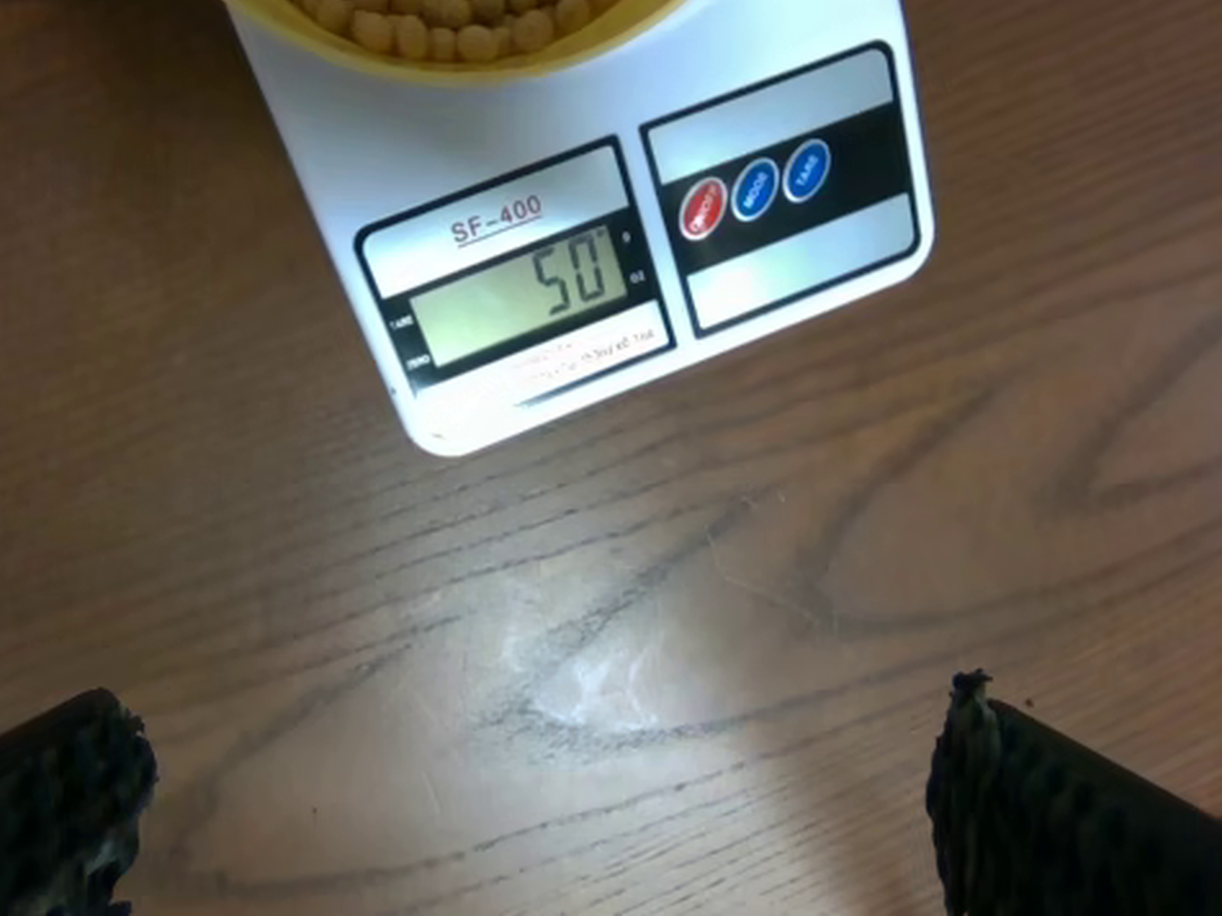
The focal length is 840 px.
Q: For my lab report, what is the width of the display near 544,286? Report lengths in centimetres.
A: 1.8 centimetres
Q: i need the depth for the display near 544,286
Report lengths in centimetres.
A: 20.7 centimetres
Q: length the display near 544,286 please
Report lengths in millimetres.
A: 51 millimetres
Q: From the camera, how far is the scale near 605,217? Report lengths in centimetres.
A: 20.4 centimetres
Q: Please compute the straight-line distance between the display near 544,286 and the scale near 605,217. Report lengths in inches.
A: 0.9 inches
